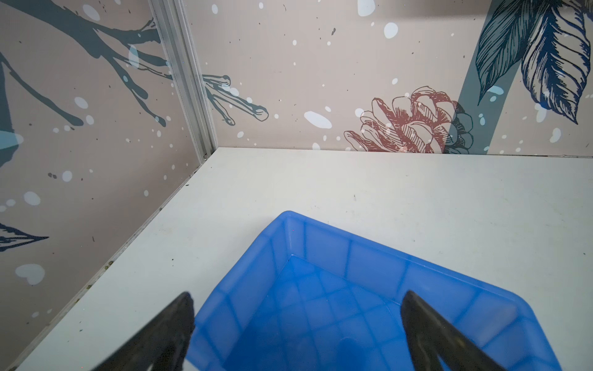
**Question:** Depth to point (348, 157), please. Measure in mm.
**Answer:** It's roughly 428 mm from the lens.

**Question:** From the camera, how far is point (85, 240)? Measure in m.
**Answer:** Its depth is about 0.281 m.

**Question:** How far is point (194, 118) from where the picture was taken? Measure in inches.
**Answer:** Close to 18.7 in.

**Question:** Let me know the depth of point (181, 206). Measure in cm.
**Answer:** Estimated at 32.8 cm.

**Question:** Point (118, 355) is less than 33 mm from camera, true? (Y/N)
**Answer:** N

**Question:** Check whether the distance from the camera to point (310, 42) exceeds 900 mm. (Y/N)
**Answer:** N

